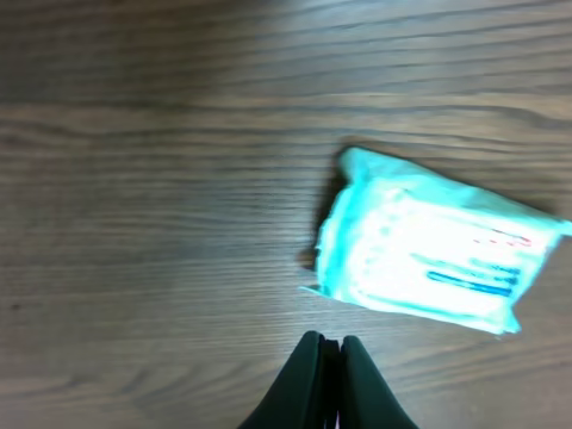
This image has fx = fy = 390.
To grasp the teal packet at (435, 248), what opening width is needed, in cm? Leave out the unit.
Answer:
7.0
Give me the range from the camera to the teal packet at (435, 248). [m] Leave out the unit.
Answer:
0.176
